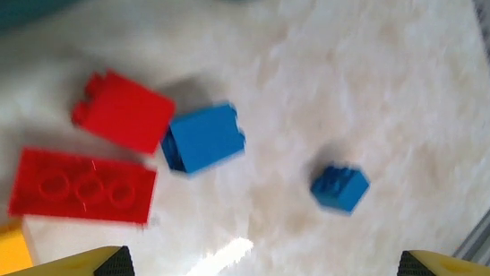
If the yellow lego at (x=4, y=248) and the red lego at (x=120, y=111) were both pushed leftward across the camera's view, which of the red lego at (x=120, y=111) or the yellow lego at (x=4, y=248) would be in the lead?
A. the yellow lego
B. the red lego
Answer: A. the yellow lego
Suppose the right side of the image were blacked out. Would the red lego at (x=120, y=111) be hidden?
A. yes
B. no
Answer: B. no
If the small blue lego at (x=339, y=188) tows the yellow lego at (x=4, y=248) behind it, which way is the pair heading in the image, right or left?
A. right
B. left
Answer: A. right
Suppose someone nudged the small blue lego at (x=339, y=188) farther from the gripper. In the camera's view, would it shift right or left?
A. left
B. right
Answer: B. right
